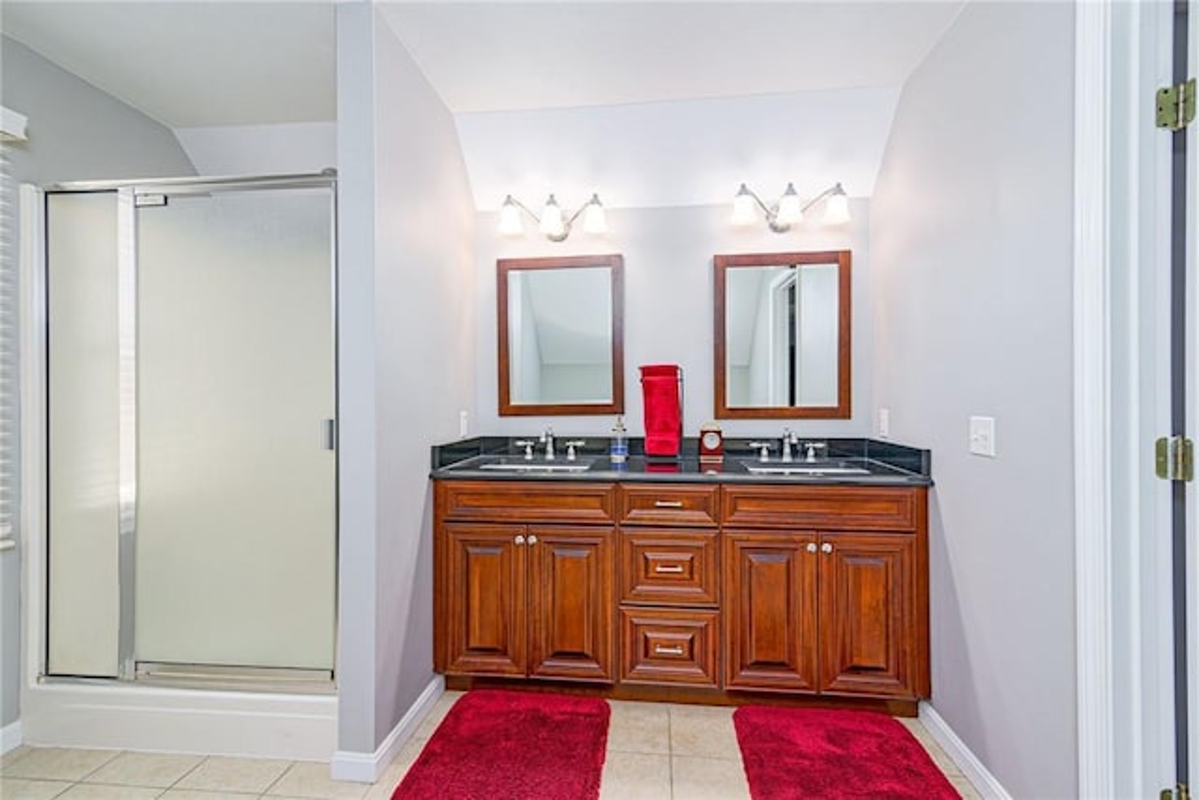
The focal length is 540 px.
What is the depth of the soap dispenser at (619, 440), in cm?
262.1
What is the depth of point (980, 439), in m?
1.655
